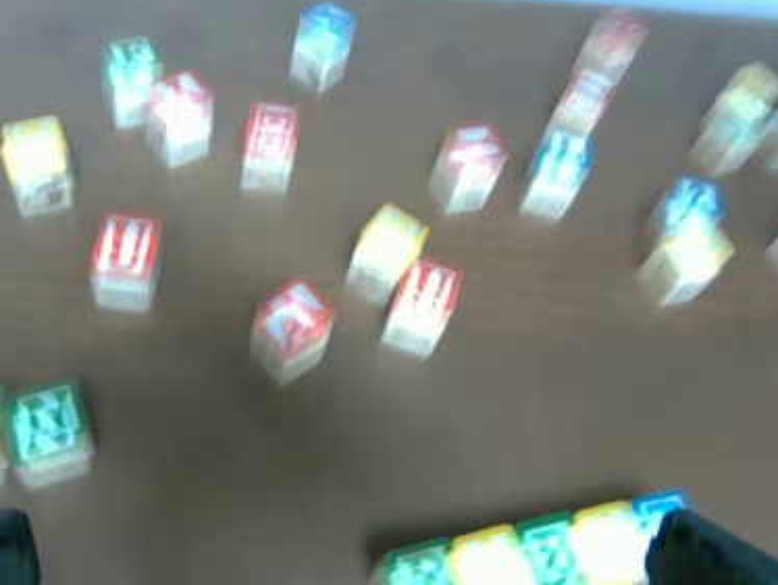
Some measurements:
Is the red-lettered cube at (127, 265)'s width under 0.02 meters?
No
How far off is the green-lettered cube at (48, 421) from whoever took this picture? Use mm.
Approximately 300 millimeters
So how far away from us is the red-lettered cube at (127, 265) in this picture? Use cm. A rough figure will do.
Approximately 35 centimeters
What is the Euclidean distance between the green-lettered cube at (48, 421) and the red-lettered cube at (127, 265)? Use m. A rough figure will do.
Approximately 0.09 meters
